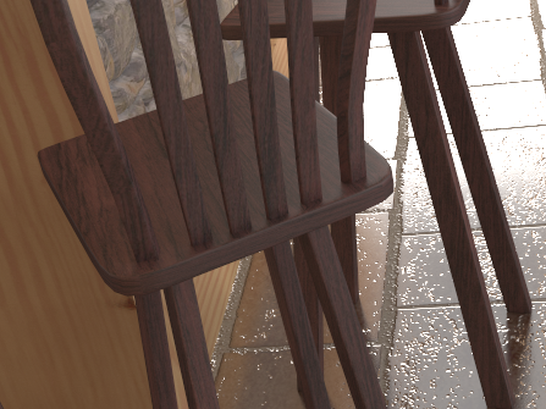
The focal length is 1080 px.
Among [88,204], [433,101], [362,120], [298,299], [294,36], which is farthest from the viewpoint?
[433,101]

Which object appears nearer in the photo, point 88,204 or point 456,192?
point 88,204

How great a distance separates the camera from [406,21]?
1772 millimetres

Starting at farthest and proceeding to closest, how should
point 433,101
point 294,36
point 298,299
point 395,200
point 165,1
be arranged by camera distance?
1. point 395,200
2. point 165,1
3. point 433,101
4. point 298,299
5. point 294,36

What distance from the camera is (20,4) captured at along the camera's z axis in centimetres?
173

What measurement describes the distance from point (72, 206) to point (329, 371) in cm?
110

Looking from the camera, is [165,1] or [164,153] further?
[165,1]

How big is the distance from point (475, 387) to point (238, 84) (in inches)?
37.0

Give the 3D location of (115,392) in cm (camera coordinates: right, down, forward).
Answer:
(-31, 37, 215)

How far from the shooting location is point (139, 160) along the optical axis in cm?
150

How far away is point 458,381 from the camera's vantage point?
228 cm

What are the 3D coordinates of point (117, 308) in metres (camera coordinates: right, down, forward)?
(-0.29, 0.19, 2.04)

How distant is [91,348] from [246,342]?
51 centimetres

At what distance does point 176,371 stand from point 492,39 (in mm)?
1960

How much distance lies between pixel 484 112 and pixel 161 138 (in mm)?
1895

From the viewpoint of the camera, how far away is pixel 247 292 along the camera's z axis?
2686 millimetres

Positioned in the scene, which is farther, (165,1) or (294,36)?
(165,1)

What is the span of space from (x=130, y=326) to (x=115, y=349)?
69mm

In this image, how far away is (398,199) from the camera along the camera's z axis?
2.93 metres

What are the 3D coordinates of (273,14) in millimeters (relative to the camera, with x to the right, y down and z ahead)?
(0, -336, 1890)

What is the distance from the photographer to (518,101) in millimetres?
3276

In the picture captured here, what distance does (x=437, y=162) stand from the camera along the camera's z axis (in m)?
1.98

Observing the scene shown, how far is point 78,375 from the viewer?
214 cm
